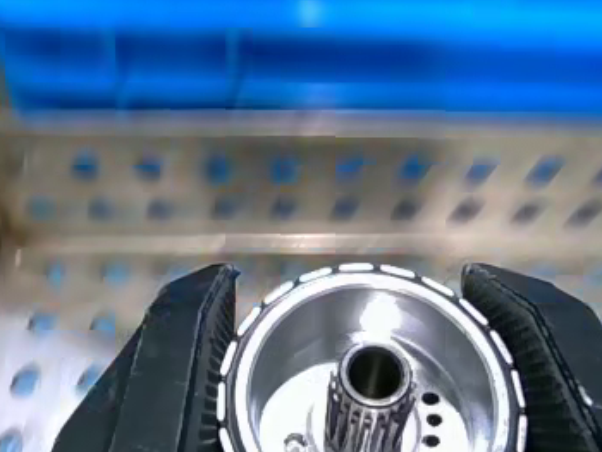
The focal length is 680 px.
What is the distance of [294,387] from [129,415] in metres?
0.03

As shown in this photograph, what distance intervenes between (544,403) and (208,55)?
0.10m

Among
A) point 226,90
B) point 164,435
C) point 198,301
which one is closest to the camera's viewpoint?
point 164,435

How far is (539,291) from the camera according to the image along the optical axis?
0.281ft

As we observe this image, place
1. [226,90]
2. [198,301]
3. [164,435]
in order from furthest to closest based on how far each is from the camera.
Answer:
[226,90] → [198,301] → [164,435]

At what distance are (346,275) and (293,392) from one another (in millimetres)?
16

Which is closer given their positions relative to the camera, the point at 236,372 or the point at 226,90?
the point at 236,372

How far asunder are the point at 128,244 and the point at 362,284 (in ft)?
0.31

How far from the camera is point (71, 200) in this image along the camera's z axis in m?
0.16

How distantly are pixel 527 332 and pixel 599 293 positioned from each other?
10.4 cm

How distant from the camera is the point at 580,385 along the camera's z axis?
6.8 cm

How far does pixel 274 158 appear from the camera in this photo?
0.502 feet

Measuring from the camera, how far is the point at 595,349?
7.3cm

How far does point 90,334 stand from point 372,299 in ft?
0.30

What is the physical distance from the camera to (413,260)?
0.17 metres

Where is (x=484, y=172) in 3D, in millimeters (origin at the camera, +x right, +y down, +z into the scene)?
(42, -12, 158)

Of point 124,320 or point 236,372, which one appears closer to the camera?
point 236,372

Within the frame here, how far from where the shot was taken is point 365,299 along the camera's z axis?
88mm

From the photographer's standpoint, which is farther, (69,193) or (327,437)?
(69,193)

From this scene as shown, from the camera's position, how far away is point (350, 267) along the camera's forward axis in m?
0.09

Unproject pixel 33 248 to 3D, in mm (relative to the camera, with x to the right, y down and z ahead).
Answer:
(-68, 6, 170)

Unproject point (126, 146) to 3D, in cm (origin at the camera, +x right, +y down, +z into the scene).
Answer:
(-3.9, -1.8, 14.9)

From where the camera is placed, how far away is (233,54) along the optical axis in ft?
0.47
